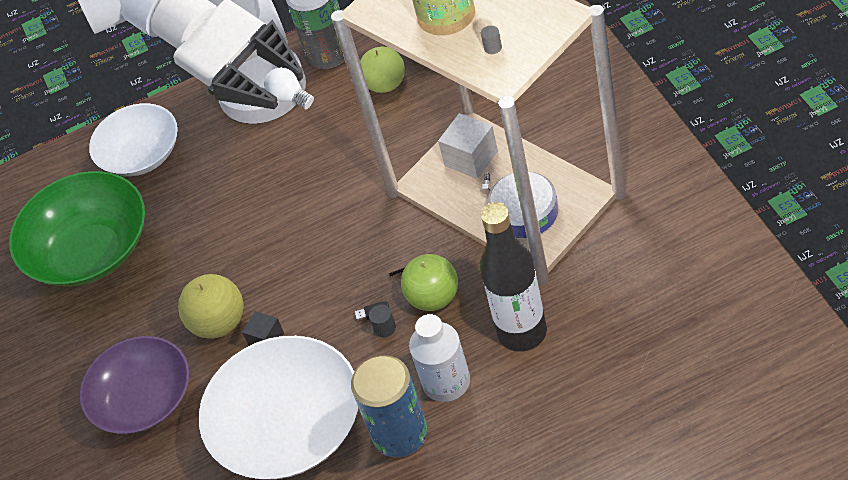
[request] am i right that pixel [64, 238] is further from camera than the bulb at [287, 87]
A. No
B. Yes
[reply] B
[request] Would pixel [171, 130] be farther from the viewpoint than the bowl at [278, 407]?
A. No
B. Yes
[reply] B
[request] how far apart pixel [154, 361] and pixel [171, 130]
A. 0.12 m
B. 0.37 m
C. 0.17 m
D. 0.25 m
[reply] B
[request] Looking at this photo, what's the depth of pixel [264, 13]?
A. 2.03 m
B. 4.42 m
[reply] A
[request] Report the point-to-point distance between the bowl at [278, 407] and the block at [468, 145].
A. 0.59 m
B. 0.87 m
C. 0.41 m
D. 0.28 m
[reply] C
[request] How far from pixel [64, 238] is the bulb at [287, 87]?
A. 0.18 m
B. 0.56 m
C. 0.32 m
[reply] B
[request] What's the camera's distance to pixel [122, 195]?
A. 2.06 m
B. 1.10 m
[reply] A
